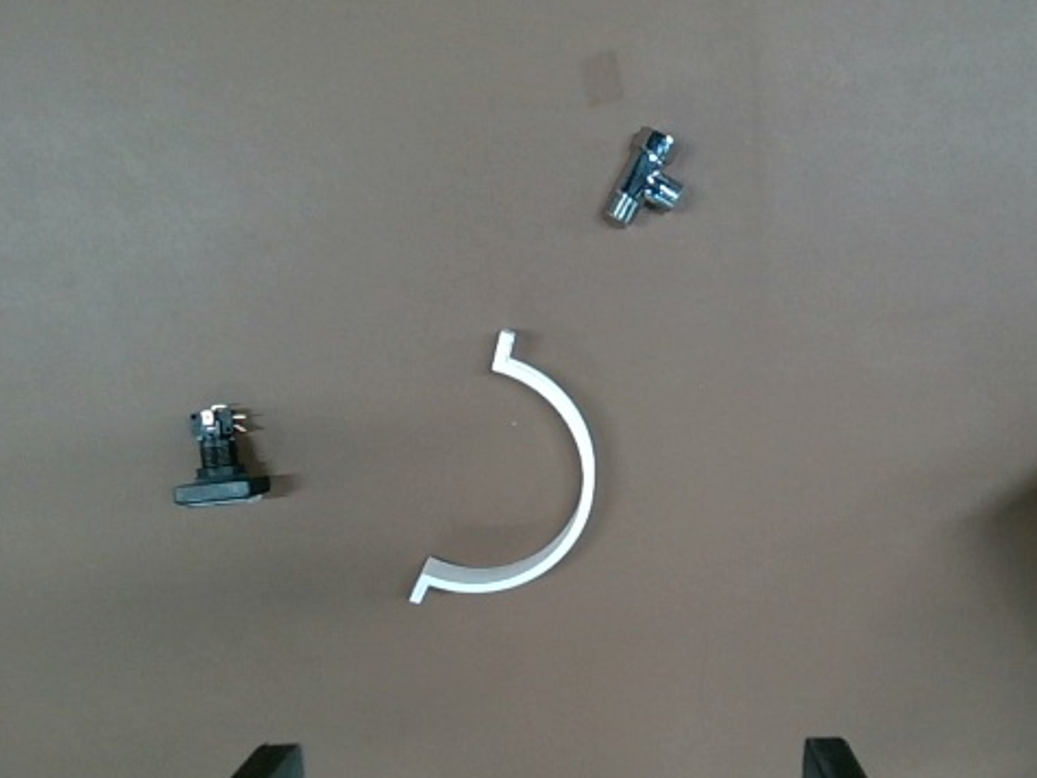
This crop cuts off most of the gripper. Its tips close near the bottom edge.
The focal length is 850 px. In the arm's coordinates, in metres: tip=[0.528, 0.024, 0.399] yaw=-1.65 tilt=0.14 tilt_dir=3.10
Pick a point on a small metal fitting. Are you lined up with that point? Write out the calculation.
Small metal fitting: pixel (648, 177)
Spot straight below the gripper: (593, 392)
Error right in the picture ≈ 0.037 m
Error up in the picture ≈ 0.135 m
Picture right, in the arm's axes = (cos(yaw), sin(yaw)) = (cos(-1.65), sin(-1.65)) = (-0.079, -0.997)
Picture up, in the arm's axes = (-sin(yaw), cos(yaw)) = (0.997, -0.079)
Move = error right × picture right + error up × picture up = 0.037 × (-0.079, -0.997) + 0.135 × (0.997, -0.079) = (0.132, -0.048) m
Goal = tip + move = (0.528, 0.024) + (0.132, -0.048) = (0.660, -0.024) m
Length of the move = √(0.132² + (-0.048)²) = 0.140 m
Lined up (within 0.02 m)? 0.140 ≥ 0.02, so no
